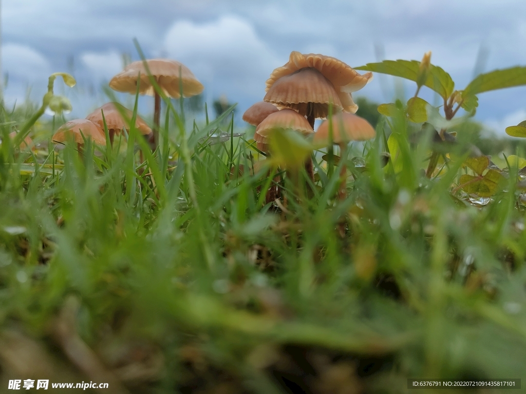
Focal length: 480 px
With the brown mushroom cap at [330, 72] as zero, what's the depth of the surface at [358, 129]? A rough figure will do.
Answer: -3 centimetres
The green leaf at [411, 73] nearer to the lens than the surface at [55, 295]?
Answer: nope
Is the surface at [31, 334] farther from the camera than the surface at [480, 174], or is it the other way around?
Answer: the surface at [480, 174]
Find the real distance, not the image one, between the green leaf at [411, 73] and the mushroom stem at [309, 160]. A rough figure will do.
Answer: 4 centimetres
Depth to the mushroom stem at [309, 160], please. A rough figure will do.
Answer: 14 centimetres
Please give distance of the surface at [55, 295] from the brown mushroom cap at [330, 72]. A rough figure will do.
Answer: 11 centimetres
